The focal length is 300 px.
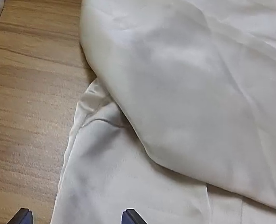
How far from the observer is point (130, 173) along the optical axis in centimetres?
18.6

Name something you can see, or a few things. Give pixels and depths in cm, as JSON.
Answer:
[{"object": "white collared shirt", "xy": [223, 87], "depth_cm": 22.6}]

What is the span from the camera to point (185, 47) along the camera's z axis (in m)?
0.24

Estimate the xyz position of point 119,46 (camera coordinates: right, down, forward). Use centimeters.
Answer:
(-1.3, -4.8, 21.8)

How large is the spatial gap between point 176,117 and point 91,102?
0.06 metres

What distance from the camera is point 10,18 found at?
0.815ft

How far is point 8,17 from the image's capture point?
249 millimetres

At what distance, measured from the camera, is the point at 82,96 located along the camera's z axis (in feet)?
0.69

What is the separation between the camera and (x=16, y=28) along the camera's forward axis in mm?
243

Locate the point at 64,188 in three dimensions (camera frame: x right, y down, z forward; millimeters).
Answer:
(-43, 45, 170)

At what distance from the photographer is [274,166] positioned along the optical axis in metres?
0.20

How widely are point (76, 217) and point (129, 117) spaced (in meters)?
0.07

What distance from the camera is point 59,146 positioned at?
0.20m

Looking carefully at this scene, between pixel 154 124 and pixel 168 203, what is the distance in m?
0.05

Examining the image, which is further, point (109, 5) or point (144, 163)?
point (109, 5)

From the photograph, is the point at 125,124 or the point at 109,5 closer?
the point at 125,124

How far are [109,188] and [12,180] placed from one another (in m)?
0.06

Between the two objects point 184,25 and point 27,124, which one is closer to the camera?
point 27,124
